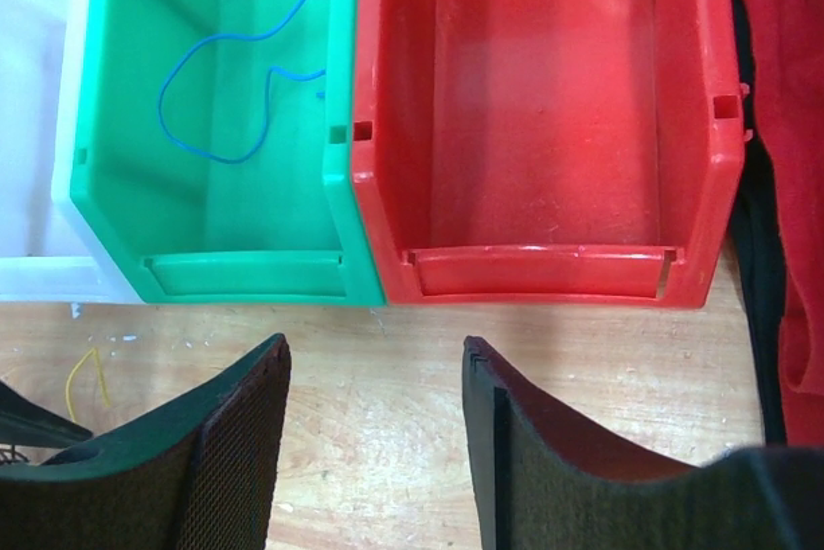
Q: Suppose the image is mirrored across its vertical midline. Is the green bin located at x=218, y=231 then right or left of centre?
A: right
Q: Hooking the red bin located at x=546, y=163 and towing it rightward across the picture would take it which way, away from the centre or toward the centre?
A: away from the centre
